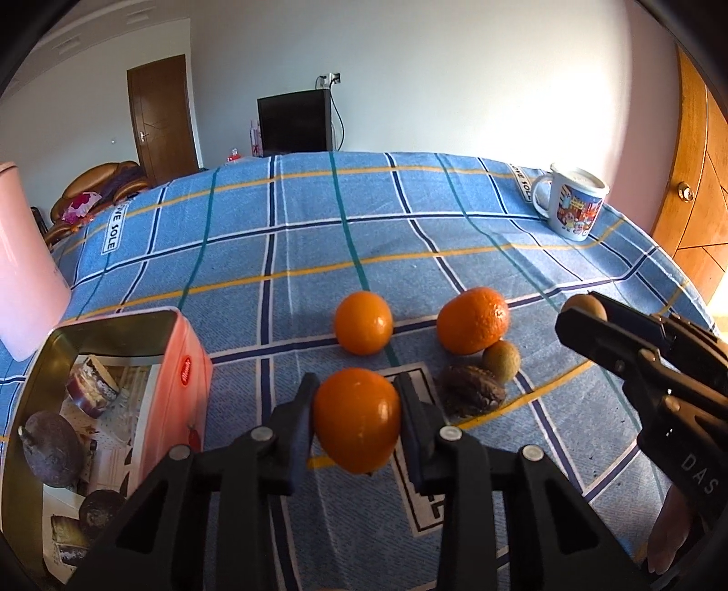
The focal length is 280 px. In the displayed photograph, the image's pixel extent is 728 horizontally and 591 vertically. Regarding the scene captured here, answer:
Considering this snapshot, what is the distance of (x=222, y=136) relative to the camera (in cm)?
249.4

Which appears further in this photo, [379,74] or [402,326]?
[379,74]

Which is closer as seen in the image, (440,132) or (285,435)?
(285,435)

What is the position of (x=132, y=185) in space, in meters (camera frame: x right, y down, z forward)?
(-2.401, -1.351, 2.025)

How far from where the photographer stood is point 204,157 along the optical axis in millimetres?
3142

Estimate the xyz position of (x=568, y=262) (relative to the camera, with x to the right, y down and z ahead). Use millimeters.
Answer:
(257, -58, 260)

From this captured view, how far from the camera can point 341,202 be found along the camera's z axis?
11.88 inches

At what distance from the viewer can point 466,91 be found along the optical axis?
2.735 ft

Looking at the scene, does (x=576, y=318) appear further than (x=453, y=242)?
No

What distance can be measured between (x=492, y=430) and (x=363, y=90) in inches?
63.56

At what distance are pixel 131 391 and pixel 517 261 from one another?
1.160 feet

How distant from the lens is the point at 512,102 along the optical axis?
2.406ft

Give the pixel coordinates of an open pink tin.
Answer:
[114,409]

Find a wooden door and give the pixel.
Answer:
(703,182)

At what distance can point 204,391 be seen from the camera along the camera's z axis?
14.1cm

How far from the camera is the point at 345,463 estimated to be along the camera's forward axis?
0.091m

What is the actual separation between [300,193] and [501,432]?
0.303 meters

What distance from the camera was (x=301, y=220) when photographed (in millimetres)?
286

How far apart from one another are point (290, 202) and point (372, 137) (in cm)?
131.6

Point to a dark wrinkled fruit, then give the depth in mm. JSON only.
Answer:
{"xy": [473, 391], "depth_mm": 117}
